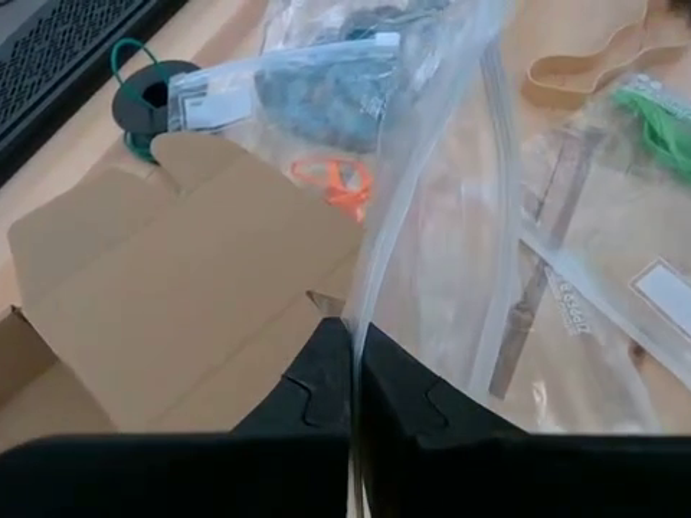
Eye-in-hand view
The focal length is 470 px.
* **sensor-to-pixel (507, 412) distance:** 23.5 cm
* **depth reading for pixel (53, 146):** 34.2 cm
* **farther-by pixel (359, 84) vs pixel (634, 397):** 6.4 cm
